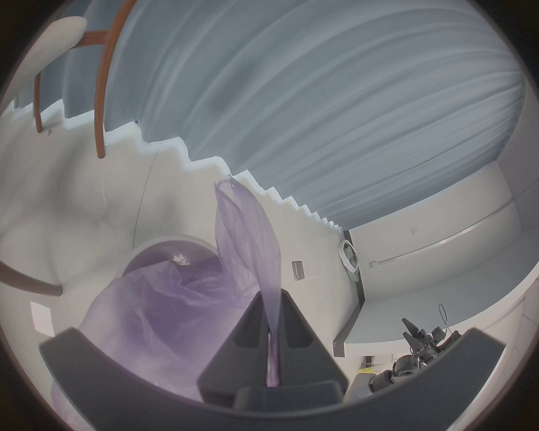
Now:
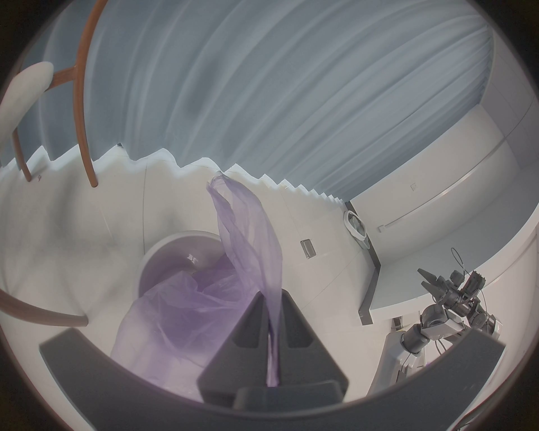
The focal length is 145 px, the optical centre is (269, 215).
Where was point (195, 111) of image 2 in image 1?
[220, 110]
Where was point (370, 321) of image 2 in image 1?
[342, 354]
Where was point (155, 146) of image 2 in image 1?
[171, 133]
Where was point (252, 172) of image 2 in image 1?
[261, 183]
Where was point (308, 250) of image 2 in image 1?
[297, 272]
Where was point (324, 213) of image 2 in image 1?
[321, 238]
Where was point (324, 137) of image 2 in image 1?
[339, 165]
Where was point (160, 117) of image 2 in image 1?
[183, 106]
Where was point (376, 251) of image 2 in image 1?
[363, 285]
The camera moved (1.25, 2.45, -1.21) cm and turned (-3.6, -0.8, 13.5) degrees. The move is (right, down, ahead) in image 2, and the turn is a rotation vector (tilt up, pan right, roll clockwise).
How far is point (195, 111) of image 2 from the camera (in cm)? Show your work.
In image 1: (220, 110)
Lens distortion: too large to triangulate
Estimated depth ≈ 36.2 cm
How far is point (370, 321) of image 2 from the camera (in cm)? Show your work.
In image 1: (342, 354)
Lens distortion: too large to triangulate
Estimated depth ≈ 81.1 cm
